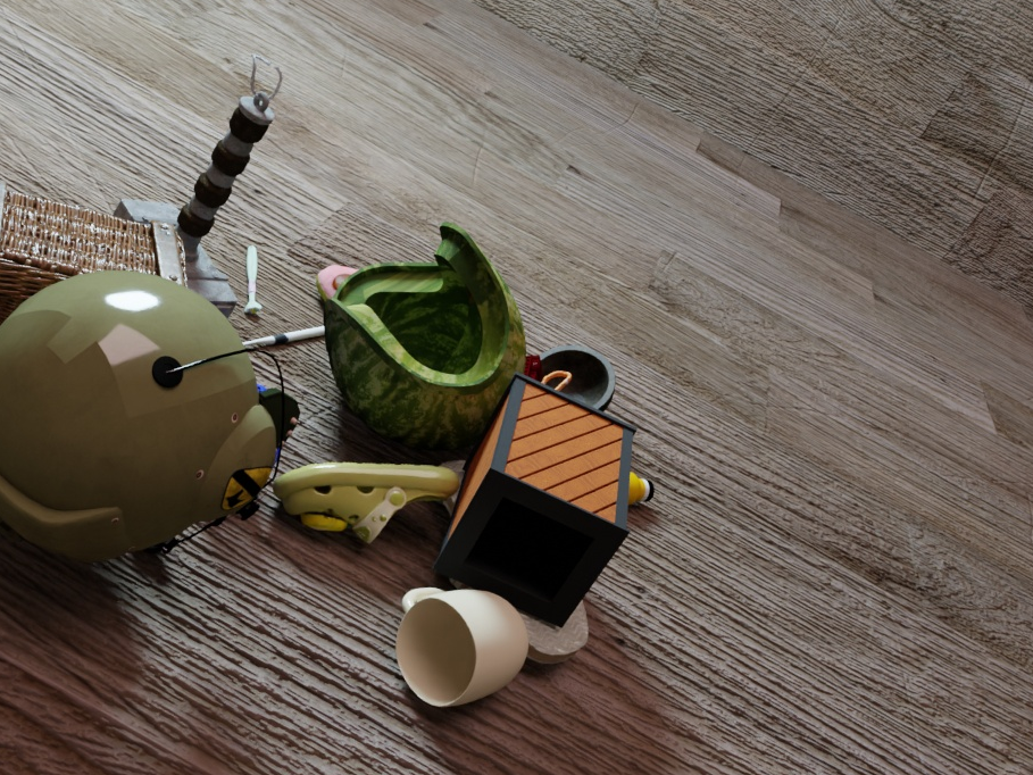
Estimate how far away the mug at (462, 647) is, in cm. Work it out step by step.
Edge pixels: (395, 647), (529, 647)
True size ≈ 12.3 cm
Size in the image = 529 - 395 = 134 px
Focal length ≈ 1040 px
Distance = focal length × true size / size in the image = 1040 × 12.3 / 134 = 95.5 cm
